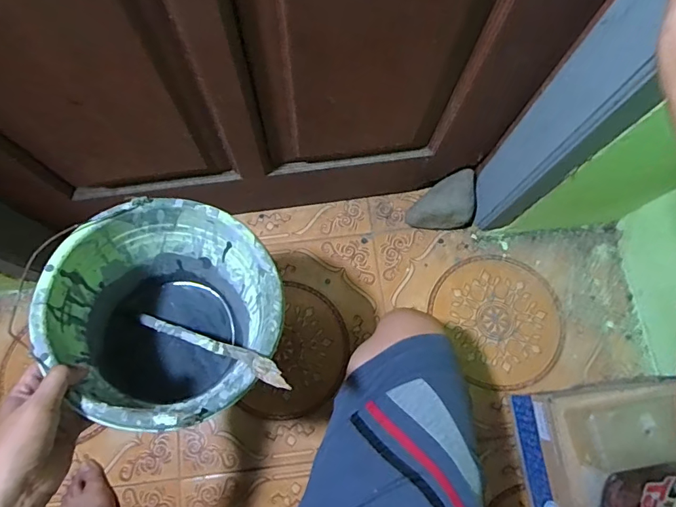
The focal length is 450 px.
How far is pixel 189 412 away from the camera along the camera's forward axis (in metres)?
0.421

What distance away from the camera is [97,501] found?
734mm

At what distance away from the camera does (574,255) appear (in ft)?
2.973

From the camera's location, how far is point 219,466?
777 millimetres

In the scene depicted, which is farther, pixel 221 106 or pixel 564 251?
pixel 564 251

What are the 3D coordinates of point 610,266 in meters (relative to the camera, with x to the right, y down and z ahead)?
(0.517, 0.025, 0.903)

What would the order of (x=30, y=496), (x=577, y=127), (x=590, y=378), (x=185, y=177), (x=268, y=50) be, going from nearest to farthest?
(x=30, y=496) < (x=268, y=50) < (x=577, y=127) < (x=185, y=177) < (x=590, y=378)

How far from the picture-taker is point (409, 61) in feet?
1.783

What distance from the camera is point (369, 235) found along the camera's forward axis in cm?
90.4

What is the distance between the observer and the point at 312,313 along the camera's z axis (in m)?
0.858

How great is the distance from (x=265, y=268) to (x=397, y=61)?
0.949ft

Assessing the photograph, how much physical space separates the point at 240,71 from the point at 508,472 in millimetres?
760

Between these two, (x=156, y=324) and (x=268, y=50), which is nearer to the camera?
(x=268, y=50)

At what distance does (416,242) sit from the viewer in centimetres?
90.4

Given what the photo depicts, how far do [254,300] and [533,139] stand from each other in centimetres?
44.2

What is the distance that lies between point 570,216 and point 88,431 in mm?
967

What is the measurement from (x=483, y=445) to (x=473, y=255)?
0.340 m

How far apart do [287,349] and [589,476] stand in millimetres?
490

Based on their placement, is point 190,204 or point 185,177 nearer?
point 190,204

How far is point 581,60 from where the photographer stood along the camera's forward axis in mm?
524

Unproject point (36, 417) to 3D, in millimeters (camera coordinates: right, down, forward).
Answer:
(-252, 137, 364)

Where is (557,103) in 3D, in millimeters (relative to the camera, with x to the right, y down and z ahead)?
(268, -184, 577)

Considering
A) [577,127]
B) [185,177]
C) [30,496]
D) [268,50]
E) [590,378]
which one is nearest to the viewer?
[30,496]
